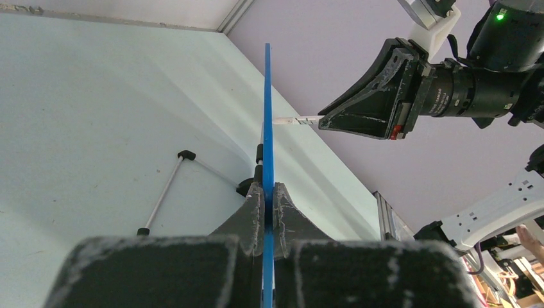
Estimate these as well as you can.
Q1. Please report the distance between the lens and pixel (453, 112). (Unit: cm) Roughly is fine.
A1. 30 centimetres.

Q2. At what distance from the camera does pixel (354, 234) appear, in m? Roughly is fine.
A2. Roughly 0.61 metres.

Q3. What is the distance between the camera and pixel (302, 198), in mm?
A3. About 547 millimetres from the camera.

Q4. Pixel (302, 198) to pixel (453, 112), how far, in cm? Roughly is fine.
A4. They're about 31 centimetres apart.

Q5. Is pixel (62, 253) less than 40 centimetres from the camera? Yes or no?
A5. yes

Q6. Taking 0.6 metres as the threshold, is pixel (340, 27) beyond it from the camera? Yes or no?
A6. yes

